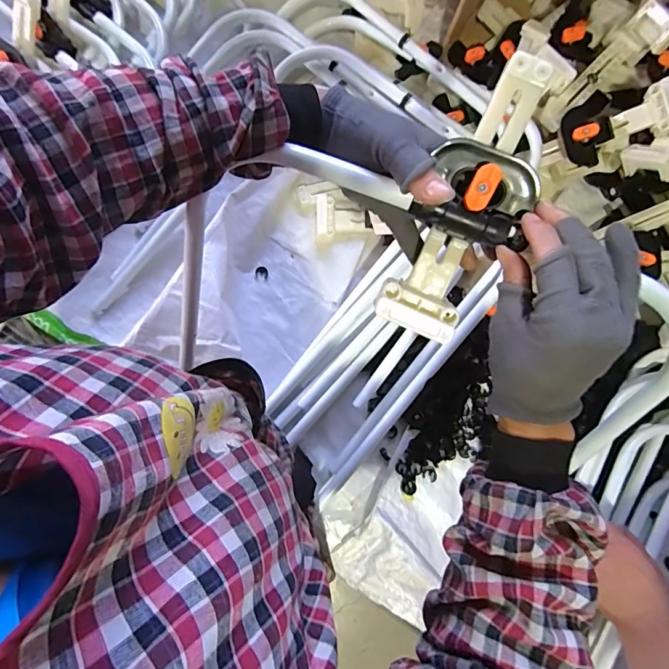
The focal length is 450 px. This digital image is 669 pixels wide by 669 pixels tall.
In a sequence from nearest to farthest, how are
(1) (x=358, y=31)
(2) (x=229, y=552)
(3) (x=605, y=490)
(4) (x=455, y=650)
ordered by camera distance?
(2) (x=229, y=552) < (4) (x=455, y=650) < (3) (x=605, y=490) < (1) (x=358, y=31)

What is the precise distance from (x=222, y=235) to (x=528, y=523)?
0.52m

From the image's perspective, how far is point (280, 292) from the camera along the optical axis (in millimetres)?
680

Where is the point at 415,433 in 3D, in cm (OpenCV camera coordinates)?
(11.3, 13.8, 63.5)

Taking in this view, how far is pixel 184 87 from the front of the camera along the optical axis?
0.954ft

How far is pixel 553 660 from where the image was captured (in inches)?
10.95

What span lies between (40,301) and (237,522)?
0.640ft

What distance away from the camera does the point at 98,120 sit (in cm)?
27.0

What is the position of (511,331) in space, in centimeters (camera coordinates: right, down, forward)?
(11.5, -0.2, 29.5)

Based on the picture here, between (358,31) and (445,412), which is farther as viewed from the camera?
(358,31)

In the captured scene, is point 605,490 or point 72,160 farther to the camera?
point 605,490

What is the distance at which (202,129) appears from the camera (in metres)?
0.30

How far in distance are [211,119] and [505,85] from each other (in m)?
0.20

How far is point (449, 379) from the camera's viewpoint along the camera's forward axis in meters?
0.65

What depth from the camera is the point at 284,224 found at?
70.4cm

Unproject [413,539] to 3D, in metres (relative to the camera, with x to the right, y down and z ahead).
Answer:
(0.106, 0.276, 0.610)

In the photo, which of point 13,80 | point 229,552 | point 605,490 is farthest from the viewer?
point 605,490

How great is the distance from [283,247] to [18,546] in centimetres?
57.5

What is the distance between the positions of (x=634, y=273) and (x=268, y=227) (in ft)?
1.67

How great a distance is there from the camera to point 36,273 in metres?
0.27

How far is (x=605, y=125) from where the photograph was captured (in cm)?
61.2
